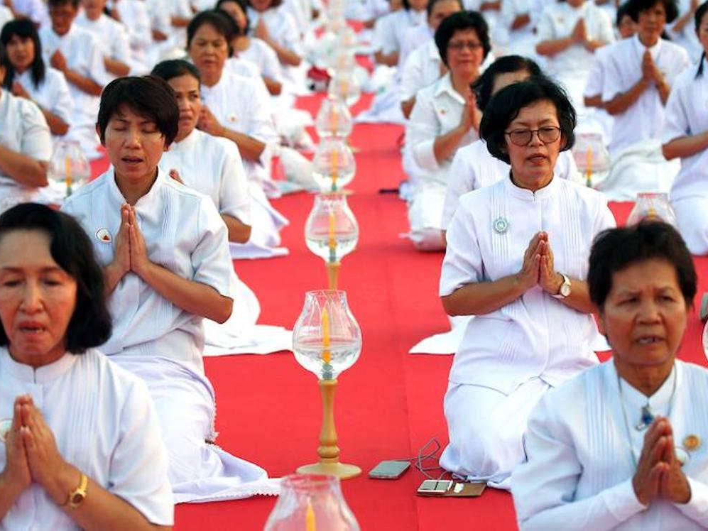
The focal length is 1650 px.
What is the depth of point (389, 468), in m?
4.63
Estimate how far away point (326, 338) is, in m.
4.44
